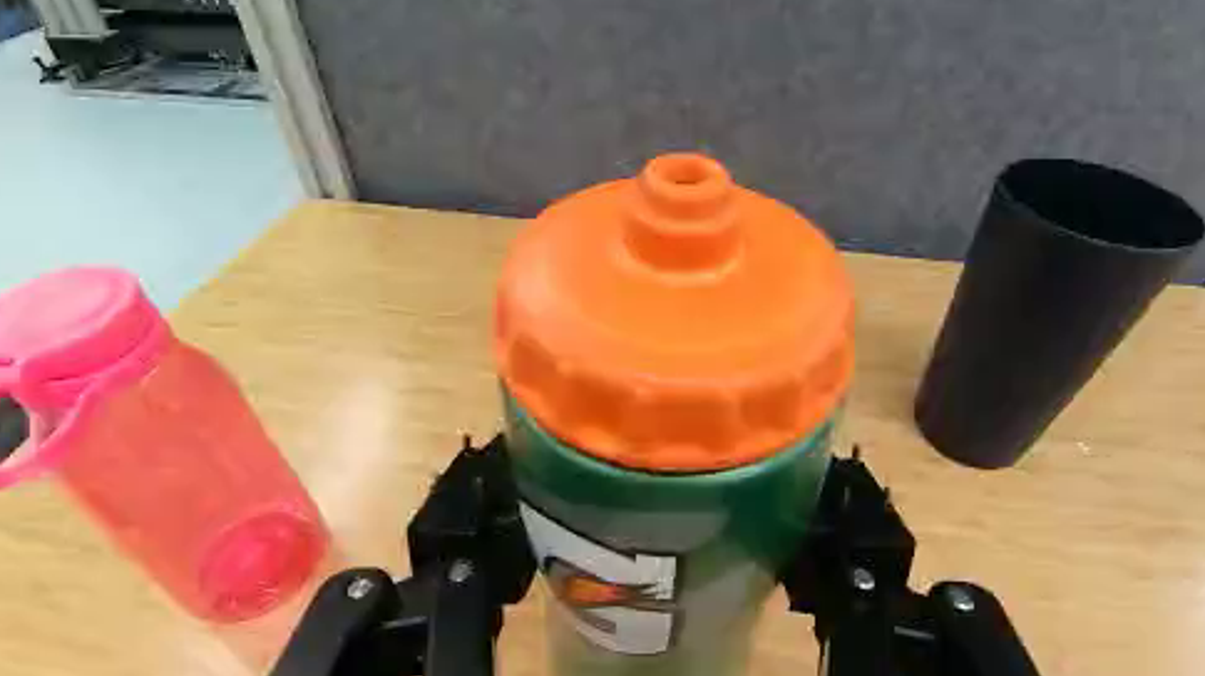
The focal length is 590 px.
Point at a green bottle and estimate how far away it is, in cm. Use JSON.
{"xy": [672, 329], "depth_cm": 9.4}
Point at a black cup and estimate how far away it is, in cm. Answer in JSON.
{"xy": [1079, 242], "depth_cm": 25.5}
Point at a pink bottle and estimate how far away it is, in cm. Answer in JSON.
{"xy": [98, 396], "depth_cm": 14.9}
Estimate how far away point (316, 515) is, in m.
0.302
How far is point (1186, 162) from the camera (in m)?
0.481
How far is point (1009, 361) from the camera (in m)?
0.308
